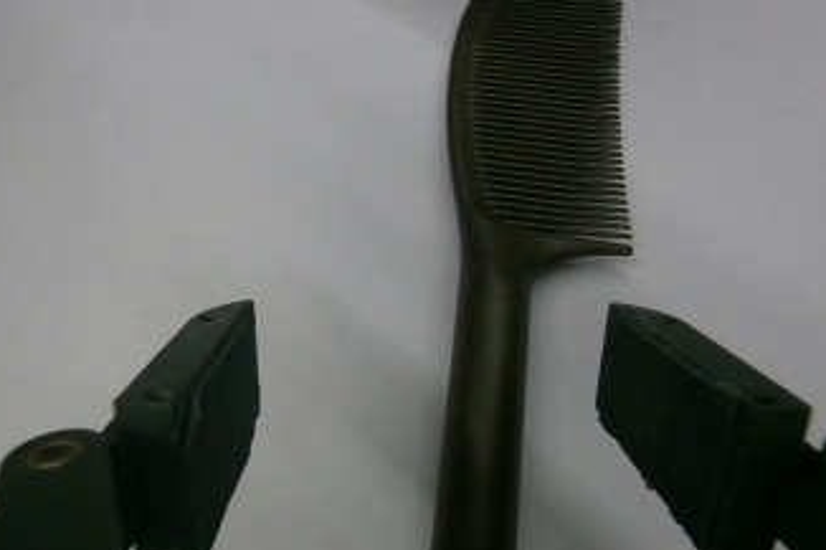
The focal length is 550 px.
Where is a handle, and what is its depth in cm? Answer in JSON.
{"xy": [475, 543], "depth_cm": 12.2}
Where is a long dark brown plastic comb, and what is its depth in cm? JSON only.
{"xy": [533, 69], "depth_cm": 16.9}
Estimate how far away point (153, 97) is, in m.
0.185
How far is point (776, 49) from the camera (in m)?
0.166
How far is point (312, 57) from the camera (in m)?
0.183
